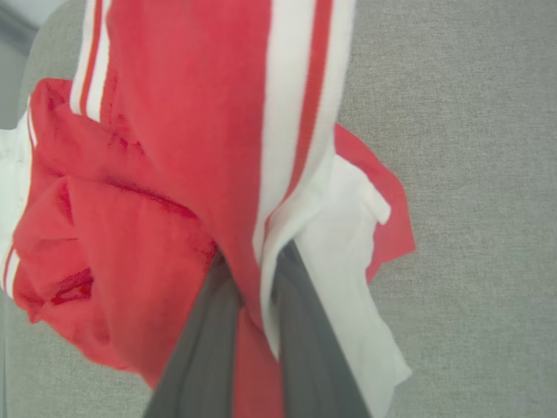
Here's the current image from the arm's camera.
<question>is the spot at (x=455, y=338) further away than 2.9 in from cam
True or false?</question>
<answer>true</answer>
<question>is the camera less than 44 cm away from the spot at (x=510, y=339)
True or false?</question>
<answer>true</answer>
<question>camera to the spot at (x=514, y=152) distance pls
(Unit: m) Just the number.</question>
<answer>0.197</answer>
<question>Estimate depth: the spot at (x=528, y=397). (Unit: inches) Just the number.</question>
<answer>7.2</answer>
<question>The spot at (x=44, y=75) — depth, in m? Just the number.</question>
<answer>0.226</answer>
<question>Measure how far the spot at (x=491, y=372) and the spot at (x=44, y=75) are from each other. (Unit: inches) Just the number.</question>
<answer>16.0</answer>
